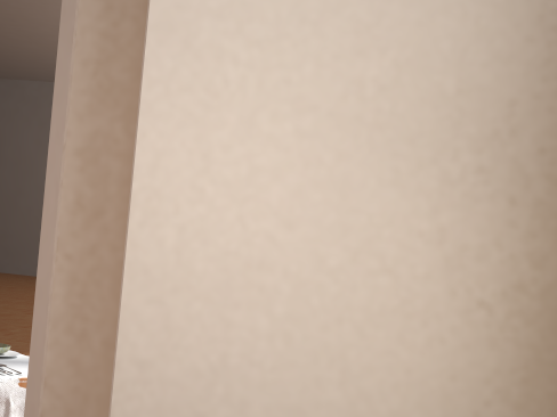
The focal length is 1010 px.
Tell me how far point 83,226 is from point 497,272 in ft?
1.34

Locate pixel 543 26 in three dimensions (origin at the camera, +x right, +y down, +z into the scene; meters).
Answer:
(0.18, -0.13, 0.74)

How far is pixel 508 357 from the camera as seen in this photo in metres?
0.73

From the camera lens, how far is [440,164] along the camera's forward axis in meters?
0.74

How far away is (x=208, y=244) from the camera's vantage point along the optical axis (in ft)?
2.50

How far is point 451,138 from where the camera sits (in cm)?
74

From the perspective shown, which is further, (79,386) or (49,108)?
(49,108)

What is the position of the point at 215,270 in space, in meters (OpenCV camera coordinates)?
(-0.05, 0.05, 0.76)

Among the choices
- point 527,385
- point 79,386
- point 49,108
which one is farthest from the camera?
point 49,108

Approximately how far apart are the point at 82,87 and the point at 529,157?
437 millimetres

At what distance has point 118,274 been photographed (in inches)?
37.6

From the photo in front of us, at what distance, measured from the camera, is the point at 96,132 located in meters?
0.96

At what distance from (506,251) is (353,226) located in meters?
0.11

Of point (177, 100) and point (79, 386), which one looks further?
point (79, 386)

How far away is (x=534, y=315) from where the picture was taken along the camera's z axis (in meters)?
0.73

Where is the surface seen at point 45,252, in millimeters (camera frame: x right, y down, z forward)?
(-231, 43, 984)

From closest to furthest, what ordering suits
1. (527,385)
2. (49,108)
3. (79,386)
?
(527,385), (79,386), (49,108)

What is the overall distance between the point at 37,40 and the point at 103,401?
15.9m

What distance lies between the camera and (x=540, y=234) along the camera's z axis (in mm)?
732

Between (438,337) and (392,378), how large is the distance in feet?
0.15

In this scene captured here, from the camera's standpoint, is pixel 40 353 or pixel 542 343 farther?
pixel 40 353

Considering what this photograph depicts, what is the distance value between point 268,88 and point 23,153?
20508 millimetres

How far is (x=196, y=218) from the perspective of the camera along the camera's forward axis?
0.76 metres
